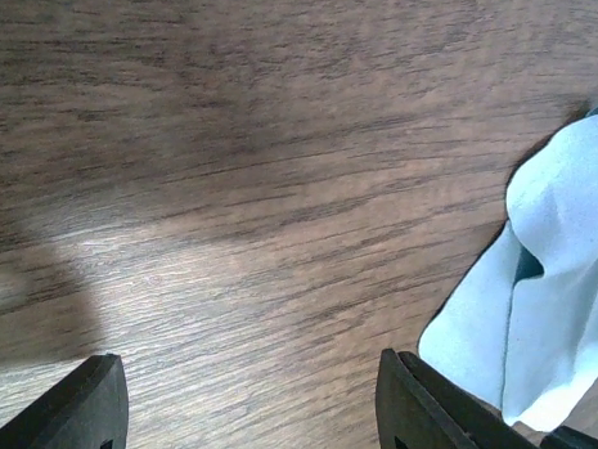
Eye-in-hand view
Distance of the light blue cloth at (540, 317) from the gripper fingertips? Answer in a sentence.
The gap between the jaw tips and the light blue cloth at (540, 317) is about 14 centimetres.

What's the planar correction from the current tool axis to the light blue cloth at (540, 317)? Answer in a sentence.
Aligning the claw with the light blue cloth at (540, 317) in the gripper frame takes 11 centimetres right and 4 centimetres down.

